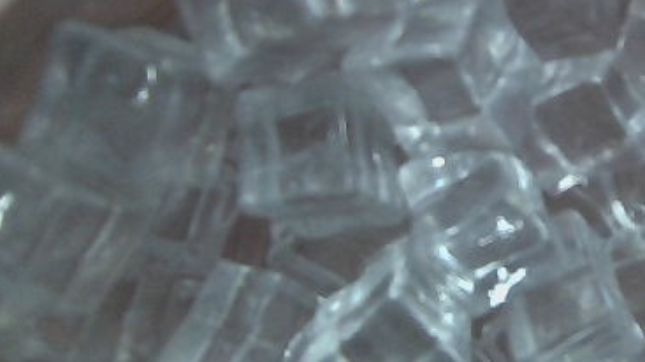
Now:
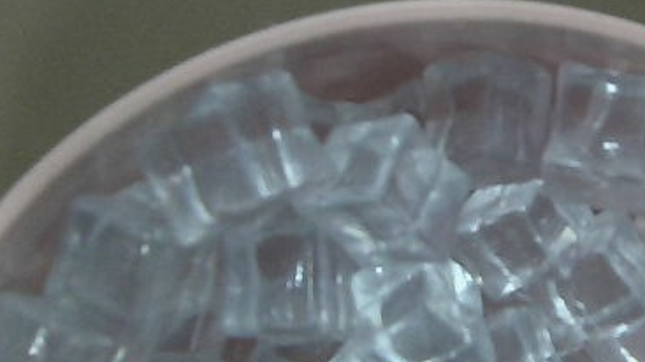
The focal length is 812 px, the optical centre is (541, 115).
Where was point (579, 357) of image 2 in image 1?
[637, 270]
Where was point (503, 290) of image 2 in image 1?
[559, 185]
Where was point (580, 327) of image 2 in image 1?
[641, 234]
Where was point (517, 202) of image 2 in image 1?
[587, 74]
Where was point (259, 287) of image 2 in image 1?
[282, 163]
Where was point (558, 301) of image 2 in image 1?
[615, 205]
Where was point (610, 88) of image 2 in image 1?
out of view
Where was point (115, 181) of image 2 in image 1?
[114, 1]
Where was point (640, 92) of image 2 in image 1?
out of view
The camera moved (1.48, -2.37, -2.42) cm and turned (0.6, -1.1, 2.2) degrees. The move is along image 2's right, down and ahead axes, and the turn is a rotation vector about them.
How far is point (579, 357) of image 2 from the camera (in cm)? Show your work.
Same point in image 1: (637, 270)
Lens distortion: small
With the camera's turn undone = (637, 270) rotated by (-0.6, 1.1, -2.2) degrees = (659, 275)
Parallax in y = 275 - 357 = -82 px
Pixels from centre = 275 - 115 = 160 px
Depth = (focal length · move down - pixels from centre · move ahead) / parallax = (812 · (-2.37) - 160 · (-2.42)) / (-82) = (-1924.44 - (-387.2)) / (-82) = -1537.24 / (-82) = 18.7 cm
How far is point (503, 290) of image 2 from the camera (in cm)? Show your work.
Same point in image 1: (559, 185)
Lens distortion: small
With the camera's turn undone = (559, 185) rotated by (-0.6, 1.1, -2.2) degrees = (577, 193)
Parallax in y = 193 - 290 = -97 px
Pixels from centre = 193 - 115 = 78 px
Depth = (focal length · move down - pixels from centre · move ahead) / parallax = (812 · (-2.37) - 78 · (-2.42)) / (-97) = (-1924.44 - (-188.76)) / (-97) = -1735.68 / (-97) = 17.9 cm
